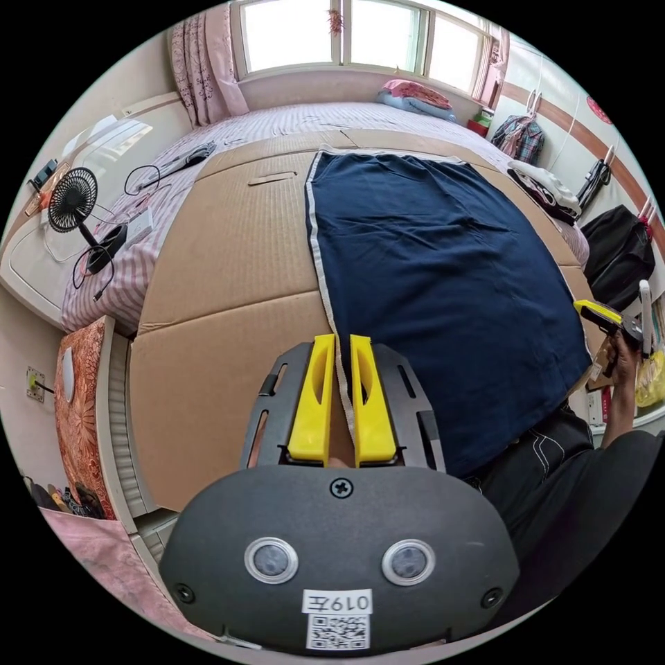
the surface at column 449, row 384 range from camera: 9.7 inches
line length the surface at column 427, row 240 to the surface at column 170, row 391: 20.9 inches
camera proximity the surface at column 466, row 261 vs the surface at column 170, row 391: The surface at column 170, row 391
camera-to-surface at column 427, row 240 distance: 13.0 inches
